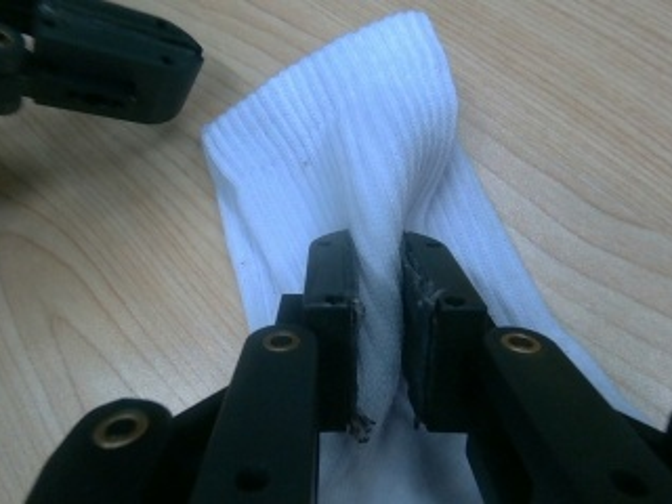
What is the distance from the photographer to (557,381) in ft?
0.200

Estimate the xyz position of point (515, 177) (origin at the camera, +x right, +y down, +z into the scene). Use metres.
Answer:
(0.050, -0.021, 0.127)

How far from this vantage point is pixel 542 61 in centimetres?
14.1

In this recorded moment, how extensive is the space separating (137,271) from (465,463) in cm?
10.0

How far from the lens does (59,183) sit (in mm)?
149

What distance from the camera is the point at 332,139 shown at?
0.333 ft

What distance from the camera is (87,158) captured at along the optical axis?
0.498ft

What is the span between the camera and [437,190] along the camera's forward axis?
0.110 metres

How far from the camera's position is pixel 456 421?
0.077m

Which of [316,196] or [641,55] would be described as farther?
[641,55]

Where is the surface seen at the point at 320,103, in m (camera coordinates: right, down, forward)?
(-0.004, -0.034, 0.105)

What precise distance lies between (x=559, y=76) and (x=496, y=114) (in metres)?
0.023

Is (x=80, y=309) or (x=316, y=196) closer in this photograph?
(x=316, y=196)

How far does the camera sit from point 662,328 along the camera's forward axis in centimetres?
10.7

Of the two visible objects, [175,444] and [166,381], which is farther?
[166,381]

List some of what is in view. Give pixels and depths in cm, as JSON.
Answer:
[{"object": "sock", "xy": [347, 148], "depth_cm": 9.7}]

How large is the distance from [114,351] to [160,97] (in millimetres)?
71

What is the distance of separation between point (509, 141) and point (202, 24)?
0.120 meters
